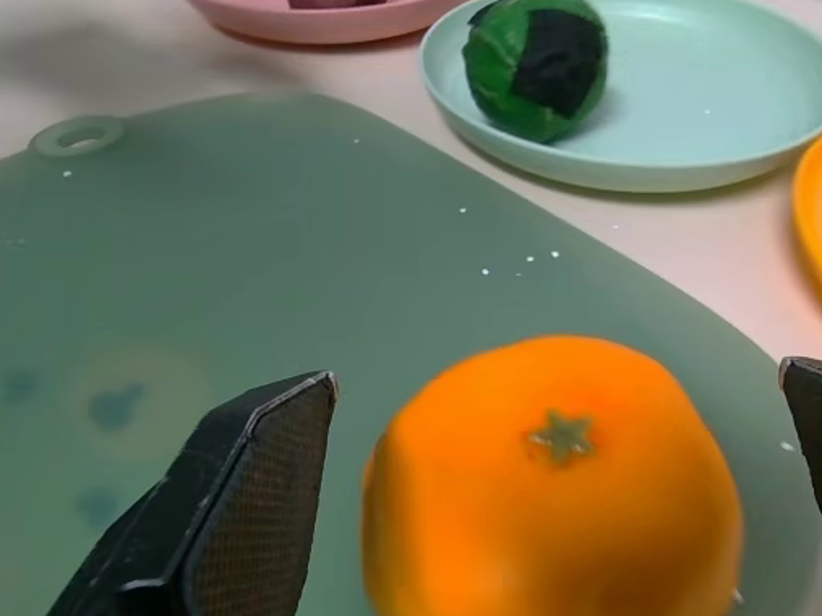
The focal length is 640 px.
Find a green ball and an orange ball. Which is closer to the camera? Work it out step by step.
Green ball: at (537, 44), depth ~ 25.0 cm
Orange ball: at (555, 519), depth ~ 9.6 cm
Comparison: 9.6 < 25.0
Closer: orange ball
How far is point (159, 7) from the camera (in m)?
0.388
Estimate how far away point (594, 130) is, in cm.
28.2
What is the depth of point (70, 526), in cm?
15.3
